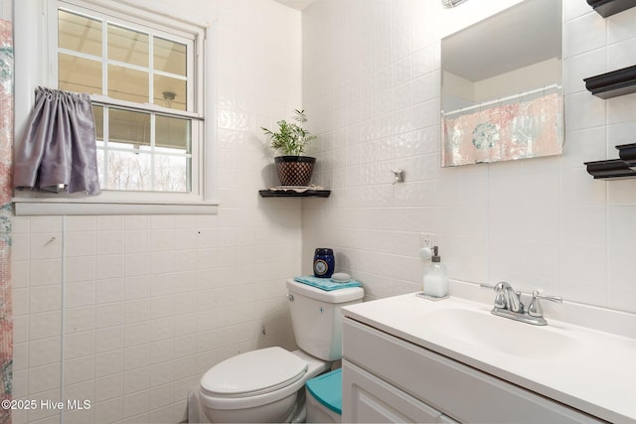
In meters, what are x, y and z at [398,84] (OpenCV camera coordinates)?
(0.38, -0.60, 1.52)

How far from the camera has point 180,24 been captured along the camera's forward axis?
5.78 feet

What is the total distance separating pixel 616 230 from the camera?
89 cm

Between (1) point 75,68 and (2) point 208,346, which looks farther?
(2) point 208,346

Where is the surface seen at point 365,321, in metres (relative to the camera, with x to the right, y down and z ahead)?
(0.15, 0.35, 1.03)

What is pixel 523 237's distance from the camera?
1082mm

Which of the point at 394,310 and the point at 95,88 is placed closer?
the point at 394,310

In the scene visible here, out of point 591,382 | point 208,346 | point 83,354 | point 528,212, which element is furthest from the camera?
point 208,346

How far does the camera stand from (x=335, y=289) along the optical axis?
160 cm

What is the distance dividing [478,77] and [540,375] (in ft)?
3.36

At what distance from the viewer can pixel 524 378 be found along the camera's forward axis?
64cm

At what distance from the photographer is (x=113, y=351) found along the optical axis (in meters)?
1.55

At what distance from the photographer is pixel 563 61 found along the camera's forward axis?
3.25 ft

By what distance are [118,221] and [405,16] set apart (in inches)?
66.0

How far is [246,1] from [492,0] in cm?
144

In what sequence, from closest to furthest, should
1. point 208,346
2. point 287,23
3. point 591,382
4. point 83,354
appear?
point 591,382 < point 83,354 < point 208,346 < point 287,23

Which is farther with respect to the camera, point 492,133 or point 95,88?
point 95,88

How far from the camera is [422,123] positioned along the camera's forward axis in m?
1.41

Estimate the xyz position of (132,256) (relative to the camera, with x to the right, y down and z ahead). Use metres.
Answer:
(-0.93, 0.22, 1.61)

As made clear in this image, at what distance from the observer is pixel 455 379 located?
2.49ft

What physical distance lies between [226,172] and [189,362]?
1.08m

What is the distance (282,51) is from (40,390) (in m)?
2.21

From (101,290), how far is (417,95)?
1726 millimetres
